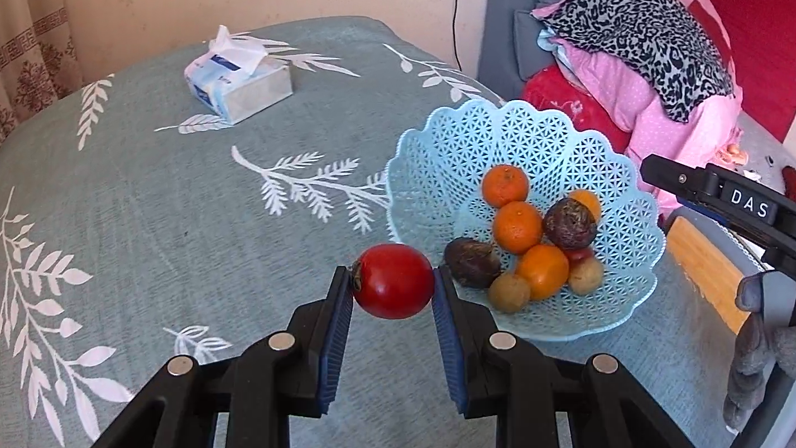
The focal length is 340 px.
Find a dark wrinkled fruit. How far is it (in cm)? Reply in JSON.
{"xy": [474, 262], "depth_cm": 21.4}
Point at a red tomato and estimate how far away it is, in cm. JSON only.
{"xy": [393, 282], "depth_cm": 11.1}
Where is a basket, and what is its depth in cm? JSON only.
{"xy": [440, 163], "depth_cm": 28.6}
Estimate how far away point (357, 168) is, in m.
0.316
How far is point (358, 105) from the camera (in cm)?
38.9
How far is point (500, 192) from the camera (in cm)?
25.7
